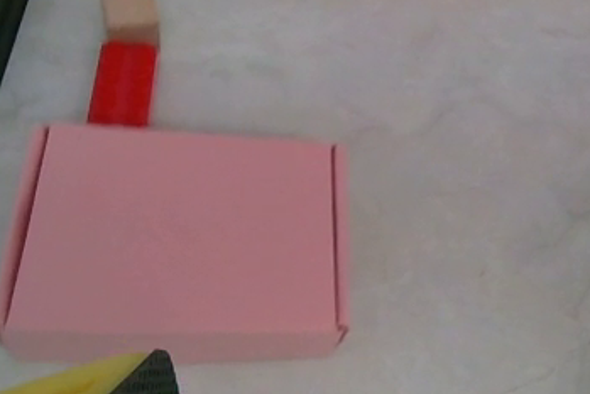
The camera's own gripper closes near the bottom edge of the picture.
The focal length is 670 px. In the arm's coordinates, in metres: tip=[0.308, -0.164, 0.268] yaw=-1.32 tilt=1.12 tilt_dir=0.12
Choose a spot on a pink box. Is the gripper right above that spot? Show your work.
Pink box: at (191, 244)
Going straight down, the gripper lands: below the picture
Gap right in the picture: about -0.042 m
Gap up in the picture: about 0.120 m
Picture right, in the arm's axes = (cos(yaw), sin(yaw)) = (cos(-1.32), sin(-1.32)) = (0.248, -0.969)
Picture up, in the arm's axes = (-sin(yaw), cos(yaw)) = (0.969, 0.248)
Move = gap right * picture right + gap up * picture up = -0.042 * (0.248, -0.969) + 0.120 * (0.969, 0.248) = (0.106, 0.070) m
New position = tip + move = (0.308, -0.164) + (0.106, 0.070) = (0.414, -0.094) m
Distance to move = sqrt(0.106^2 + 0.070^2) = 0.127 m
Lined up (within 0.02 m)? 0.127 >= 0.02, so no
